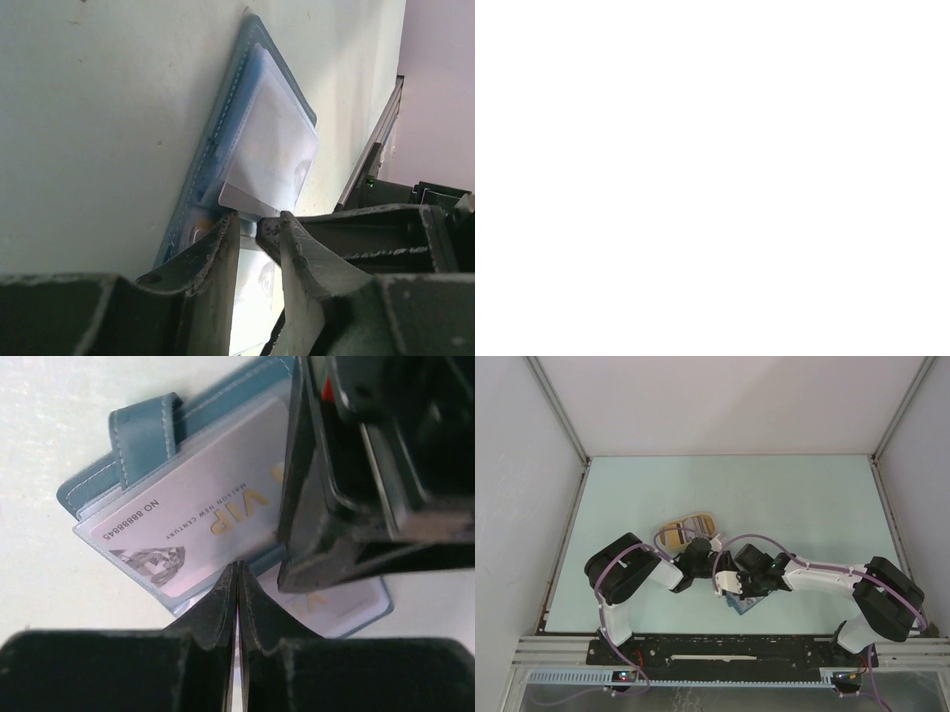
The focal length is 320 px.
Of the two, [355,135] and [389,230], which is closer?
[389,230]

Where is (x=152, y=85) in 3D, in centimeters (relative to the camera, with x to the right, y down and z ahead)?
(-2.7, -2.9, 10.3)

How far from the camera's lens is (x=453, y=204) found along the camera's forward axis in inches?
13.28

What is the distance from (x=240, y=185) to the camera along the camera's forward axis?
139mm

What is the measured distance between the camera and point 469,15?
0.48 m

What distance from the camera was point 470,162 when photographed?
625 mm

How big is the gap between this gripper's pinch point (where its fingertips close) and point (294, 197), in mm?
51

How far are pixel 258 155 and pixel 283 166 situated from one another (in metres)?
0.03

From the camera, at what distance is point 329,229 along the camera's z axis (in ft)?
0.52

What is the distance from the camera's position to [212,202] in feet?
0.43

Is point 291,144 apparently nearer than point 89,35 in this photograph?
No

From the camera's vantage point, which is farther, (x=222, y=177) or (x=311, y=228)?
(x=311, y=228)

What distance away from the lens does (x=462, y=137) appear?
23.76 inches

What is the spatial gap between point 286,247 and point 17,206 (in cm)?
7.6

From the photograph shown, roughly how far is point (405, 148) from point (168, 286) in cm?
73.7

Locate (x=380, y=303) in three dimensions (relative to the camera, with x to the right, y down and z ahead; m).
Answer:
(0.015, 0.013, 0.033)

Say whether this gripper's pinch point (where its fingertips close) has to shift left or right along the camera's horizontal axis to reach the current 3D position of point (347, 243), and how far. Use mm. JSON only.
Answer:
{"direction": "right", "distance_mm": 44}

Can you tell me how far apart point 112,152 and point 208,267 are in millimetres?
44

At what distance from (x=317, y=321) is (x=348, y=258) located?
10.4 centimetres

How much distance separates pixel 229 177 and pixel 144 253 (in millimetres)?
43

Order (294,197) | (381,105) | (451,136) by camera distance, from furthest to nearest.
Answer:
(451,136) > (381,105) > (294,197)

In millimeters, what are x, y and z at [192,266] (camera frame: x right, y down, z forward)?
(-11, 23, 84)

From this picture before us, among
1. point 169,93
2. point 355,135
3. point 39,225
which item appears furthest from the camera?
point 355,135

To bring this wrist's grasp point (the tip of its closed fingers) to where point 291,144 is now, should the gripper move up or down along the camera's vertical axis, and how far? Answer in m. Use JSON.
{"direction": "up", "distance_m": 0.036}

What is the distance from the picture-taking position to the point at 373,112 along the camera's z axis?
426 millimetres

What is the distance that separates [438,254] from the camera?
0.13 meters

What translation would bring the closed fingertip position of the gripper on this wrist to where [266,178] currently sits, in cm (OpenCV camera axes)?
(0.5, -1.8, 0.7)
